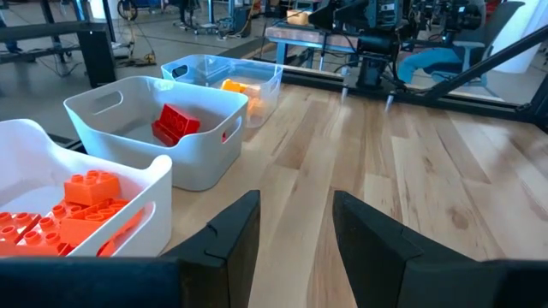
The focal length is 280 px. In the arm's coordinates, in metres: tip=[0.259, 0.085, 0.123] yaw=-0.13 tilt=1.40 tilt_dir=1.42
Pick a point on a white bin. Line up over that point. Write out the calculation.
White bin: at (113, 111)
Where the gripper would land: below the picture
Error right in the picture: about -0.234 m
Error up in the picture: about 0.283 m
Picture right, in the arm's axes = (cos(yaw), sin(yaw)) = (cos(-0.13), sin(-0.13)) = (0.992, -0.130)
Picture up, in the arm's axes = (-sin(yaw), cos(yaw)) = (0.130, 0.992)
Move = error right * picture right + error up * picture up = -0.234 * (0.992, -0.130) + 0.283 * (0.130, 0.992) = (-0.195, 0.311) m
New position = tip + move = (0.259, 0.085) + (-0.195, 0.311) = (0.064, 0.396) m
Length of the move = sqrt((-0.195)^2 + 0.311^2) = 0.367 m
Lined up before the move (within 0.02 m)? 0.367 >= 0.02, so no
